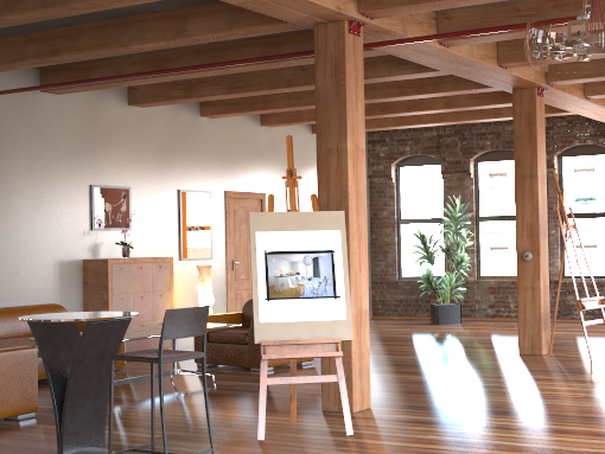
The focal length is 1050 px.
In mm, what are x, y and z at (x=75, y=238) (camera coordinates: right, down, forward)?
(-2660, 139, 12461)

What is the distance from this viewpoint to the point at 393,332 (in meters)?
15.5

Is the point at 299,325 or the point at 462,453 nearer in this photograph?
the point at 462,453

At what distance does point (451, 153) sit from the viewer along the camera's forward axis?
17591mm

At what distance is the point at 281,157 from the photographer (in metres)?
16.2

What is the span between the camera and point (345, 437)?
23.5ft

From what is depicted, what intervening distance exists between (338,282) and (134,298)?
569 cm

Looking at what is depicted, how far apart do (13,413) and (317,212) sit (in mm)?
2861

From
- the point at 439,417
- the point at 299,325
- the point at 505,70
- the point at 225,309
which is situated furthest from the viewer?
the point at 225,309

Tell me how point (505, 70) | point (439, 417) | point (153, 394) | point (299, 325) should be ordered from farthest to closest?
point (505, 70)
point (439, 417)
point (299, 325)
point (153, 394)

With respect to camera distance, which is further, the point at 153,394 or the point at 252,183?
the point at 252,183

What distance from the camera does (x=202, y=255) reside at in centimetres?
1445

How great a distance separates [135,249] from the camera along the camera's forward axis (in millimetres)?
13350

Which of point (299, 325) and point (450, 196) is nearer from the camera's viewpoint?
point (299, 325)

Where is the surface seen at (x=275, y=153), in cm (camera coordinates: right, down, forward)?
(-40, -113, 1611)

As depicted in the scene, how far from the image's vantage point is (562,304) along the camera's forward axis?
54.9 ft

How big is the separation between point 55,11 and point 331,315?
10.2 feet

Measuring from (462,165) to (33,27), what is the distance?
9373 millimetres

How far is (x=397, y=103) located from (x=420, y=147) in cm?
358

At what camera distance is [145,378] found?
982 centimetres

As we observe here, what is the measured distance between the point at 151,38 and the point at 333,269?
305cm

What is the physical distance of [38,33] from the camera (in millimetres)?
10007

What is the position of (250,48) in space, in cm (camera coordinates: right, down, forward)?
(-51, -179, 1050)
